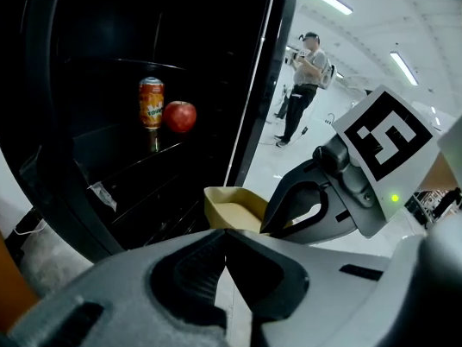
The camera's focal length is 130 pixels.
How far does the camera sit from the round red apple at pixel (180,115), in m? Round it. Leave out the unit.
0.27
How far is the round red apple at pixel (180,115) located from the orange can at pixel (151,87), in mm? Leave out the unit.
90
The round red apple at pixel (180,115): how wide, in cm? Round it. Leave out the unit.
8
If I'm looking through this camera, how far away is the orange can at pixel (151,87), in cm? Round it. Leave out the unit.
23
